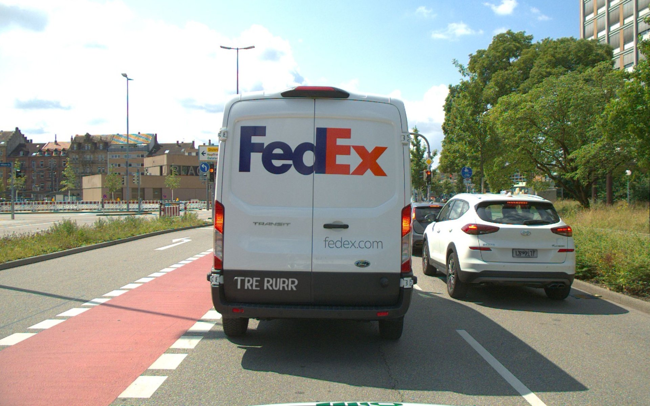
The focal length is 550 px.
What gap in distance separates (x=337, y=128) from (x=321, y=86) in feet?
1.34

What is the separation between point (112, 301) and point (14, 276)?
3.43 metres

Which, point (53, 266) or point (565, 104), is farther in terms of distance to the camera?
point (565, 104)

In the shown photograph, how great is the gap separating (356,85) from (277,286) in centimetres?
193

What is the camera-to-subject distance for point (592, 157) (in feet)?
89.9

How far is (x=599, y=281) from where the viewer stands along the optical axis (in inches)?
396

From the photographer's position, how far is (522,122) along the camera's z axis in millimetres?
31359

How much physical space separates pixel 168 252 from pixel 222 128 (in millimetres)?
10508

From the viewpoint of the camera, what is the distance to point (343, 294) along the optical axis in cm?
512

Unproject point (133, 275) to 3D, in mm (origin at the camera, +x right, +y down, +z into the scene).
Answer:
(-3775, 1396, 10487)

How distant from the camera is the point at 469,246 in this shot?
8.28 metres

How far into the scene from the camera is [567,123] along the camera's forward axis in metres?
34.7

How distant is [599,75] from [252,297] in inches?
1214

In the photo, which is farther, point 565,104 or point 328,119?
point 565,104

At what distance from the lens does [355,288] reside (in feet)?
16.7

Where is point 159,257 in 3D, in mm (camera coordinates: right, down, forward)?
(-4254, 1386, 13601)

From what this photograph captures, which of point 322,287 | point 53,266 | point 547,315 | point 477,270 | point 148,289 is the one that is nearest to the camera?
point 322,287

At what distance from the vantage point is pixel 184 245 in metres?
17.3

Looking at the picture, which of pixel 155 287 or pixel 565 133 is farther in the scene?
pixel 565 133

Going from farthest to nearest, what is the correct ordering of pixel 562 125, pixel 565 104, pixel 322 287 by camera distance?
pixel 565 104 > pixel 562 125 > pixel 322 287

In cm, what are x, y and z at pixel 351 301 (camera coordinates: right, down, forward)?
(20, 90, 509)

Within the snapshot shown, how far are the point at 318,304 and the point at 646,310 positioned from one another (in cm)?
547

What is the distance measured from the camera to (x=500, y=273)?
8061 millimetres
